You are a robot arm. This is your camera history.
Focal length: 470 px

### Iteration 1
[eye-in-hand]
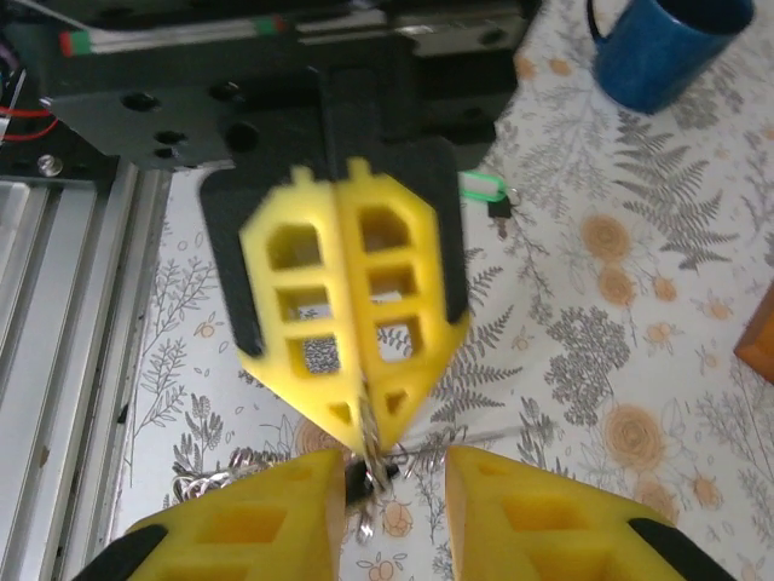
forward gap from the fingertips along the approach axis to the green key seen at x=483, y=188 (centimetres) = 28.5
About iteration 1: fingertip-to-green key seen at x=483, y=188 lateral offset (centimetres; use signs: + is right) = +7.1

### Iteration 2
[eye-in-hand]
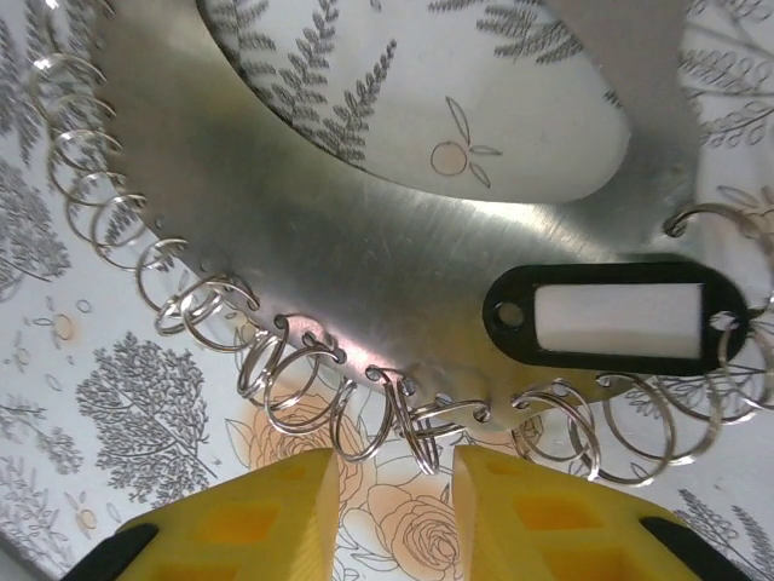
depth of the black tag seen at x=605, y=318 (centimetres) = 9.5
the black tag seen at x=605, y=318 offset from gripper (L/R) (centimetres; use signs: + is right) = +4.2

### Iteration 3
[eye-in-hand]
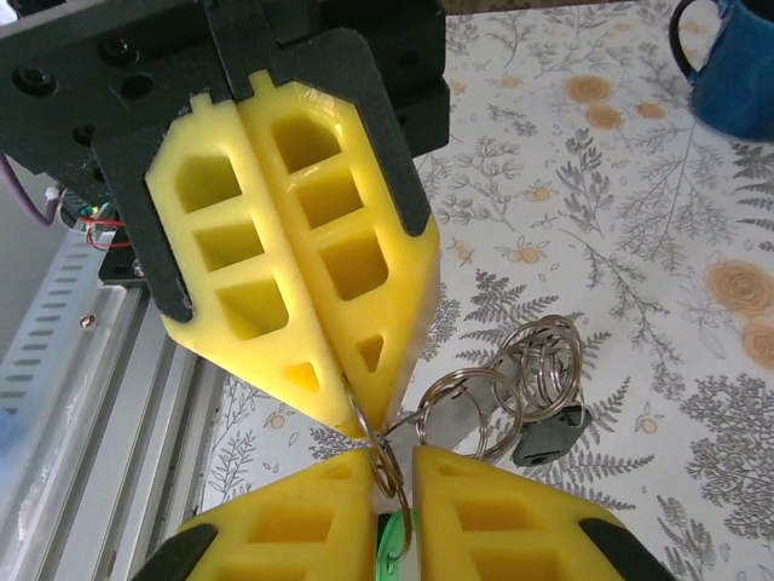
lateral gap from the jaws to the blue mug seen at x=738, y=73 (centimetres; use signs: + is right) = +24.4

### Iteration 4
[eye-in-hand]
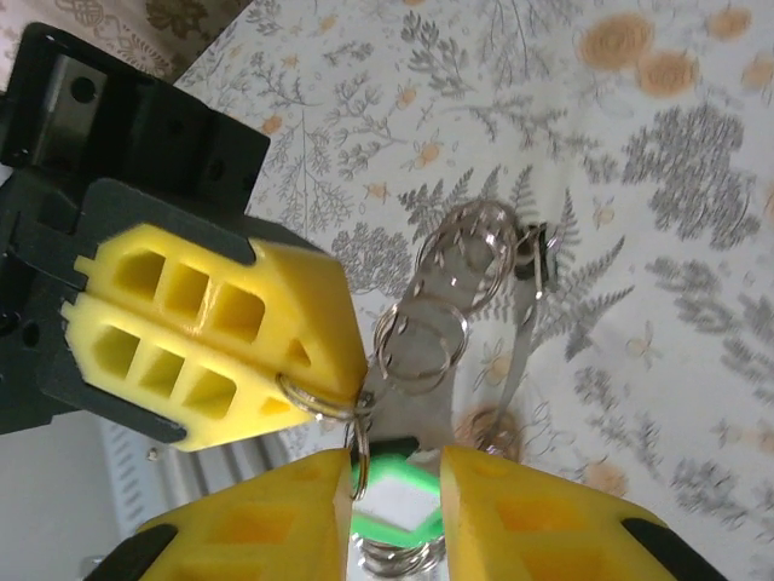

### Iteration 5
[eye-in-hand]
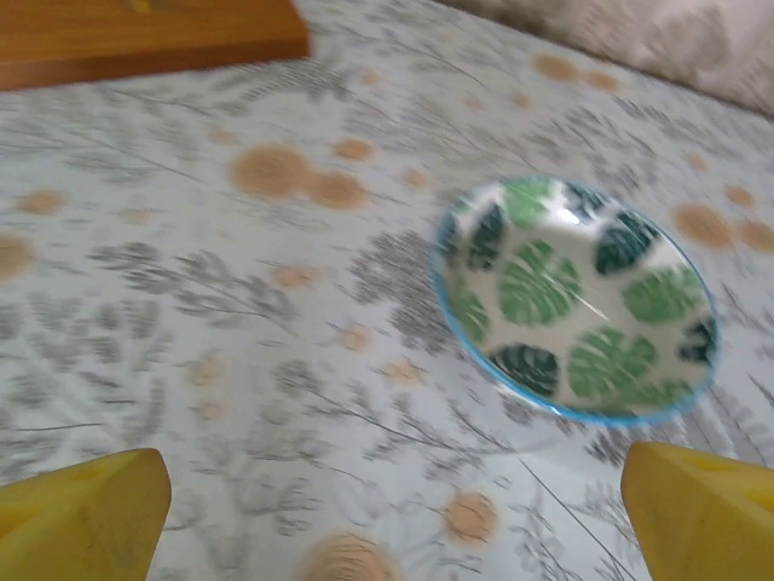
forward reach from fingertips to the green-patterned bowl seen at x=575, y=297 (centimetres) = 14.7

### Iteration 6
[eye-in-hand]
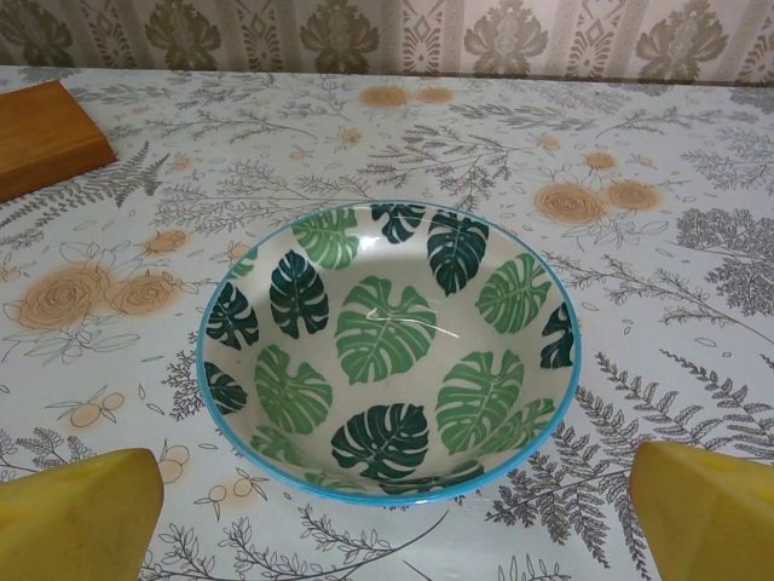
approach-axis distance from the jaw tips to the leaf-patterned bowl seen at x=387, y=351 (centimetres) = 9.9
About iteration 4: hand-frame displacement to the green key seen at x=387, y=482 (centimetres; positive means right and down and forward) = -0.2, +1.6, +1.2
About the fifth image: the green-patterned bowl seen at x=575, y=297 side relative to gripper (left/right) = right
